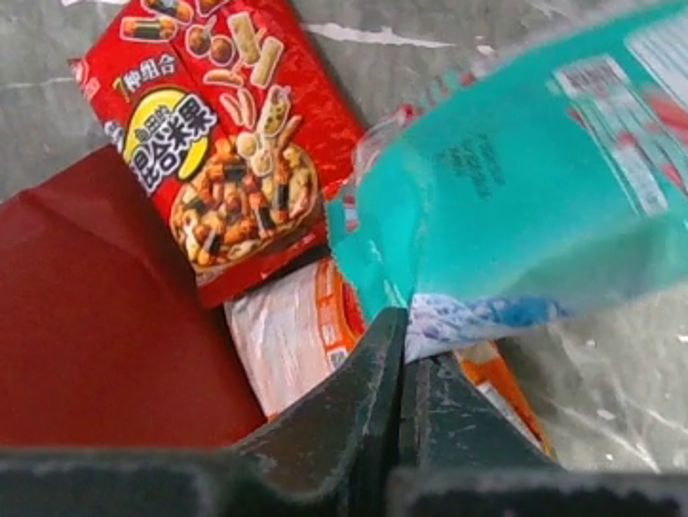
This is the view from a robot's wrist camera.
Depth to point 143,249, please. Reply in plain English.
I'd say 349 millimeters.

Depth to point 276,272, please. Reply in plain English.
I'd say 355 millimeters.

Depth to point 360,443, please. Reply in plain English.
I'd say 79 millimeters.

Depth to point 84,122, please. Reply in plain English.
I'd say 408 millimeters.

